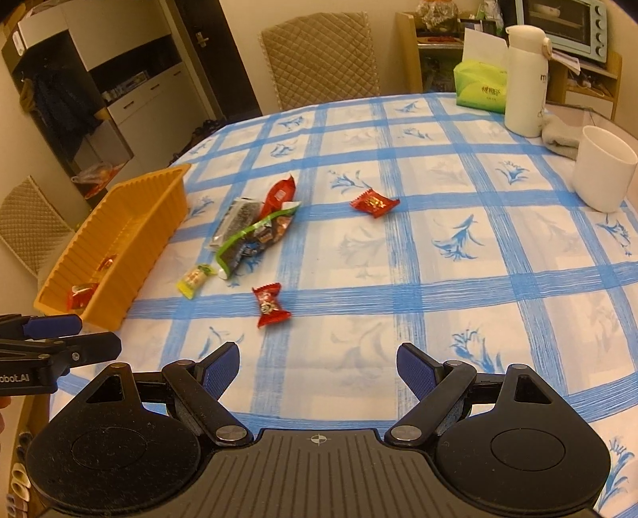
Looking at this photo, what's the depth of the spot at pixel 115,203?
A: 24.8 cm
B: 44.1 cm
B
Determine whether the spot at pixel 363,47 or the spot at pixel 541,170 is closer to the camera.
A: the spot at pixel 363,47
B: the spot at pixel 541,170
B
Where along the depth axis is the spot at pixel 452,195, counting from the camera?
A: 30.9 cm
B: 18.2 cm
A
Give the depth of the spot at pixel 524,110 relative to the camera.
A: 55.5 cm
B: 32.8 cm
B
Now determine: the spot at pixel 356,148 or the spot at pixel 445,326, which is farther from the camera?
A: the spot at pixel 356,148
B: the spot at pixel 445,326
A
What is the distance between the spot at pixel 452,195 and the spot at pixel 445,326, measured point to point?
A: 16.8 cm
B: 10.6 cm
A
